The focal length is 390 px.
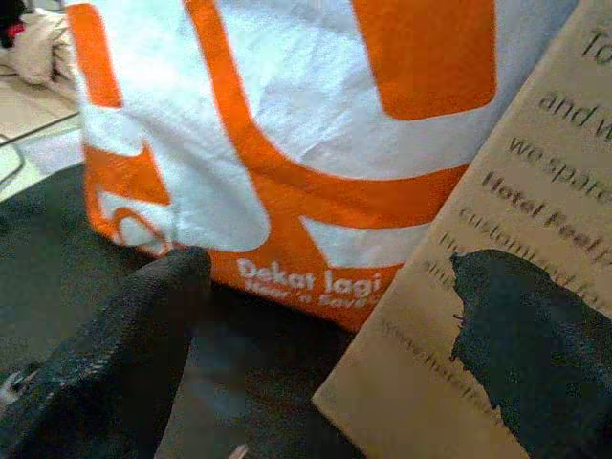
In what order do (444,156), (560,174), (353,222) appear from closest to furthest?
(560,174)
(444,156)
(353,222)

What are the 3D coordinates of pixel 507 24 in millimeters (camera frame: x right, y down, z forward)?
(81, -81, 156)

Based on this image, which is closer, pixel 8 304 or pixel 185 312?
pixel 185 312

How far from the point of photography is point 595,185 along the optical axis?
13.3 centimetres

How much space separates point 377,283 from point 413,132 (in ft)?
0.338

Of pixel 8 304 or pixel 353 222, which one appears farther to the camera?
pixel 8 304

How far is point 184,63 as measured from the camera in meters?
0.210

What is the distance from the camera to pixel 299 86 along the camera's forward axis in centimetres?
19.1

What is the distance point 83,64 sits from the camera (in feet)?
0.794

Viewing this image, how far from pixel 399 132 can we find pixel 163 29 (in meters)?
0.137

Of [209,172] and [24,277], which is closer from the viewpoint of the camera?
[209,172]

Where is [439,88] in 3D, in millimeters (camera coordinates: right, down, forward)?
(60, -61, 174)

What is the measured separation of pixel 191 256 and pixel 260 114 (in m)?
0.131

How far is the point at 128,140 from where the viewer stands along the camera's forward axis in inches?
10.04

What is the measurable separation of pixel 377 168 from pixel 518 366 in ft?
0.452

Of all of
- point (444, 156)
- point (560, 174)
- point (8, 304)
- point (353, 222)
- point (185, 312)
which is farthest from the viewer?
point (8, 304)

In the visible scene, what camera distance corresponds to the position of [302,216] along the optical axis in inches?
9.36

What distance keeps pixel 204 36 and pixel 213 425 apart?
0.777 feet

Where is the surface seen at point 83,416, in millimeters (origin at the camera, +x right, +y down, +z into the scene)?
(-32, 28, 56)

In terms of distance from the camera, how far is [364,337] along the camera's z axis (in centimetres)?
22.9

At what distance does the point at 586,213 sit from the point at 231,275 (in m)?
0.225

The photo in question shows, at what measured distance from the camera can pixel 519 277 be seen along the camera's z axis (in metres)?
0.081

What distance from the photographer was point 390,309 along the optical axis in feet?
0.684
